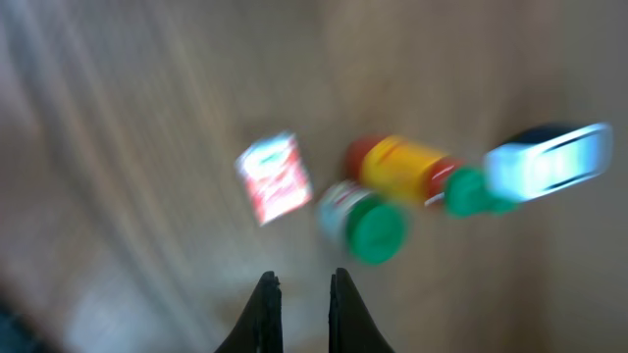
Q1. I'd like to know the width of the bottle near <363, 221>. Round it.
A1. Close to 6 cm.

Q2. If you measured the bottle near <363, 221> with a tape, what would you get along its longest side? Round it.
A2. It's about 10 cm long.

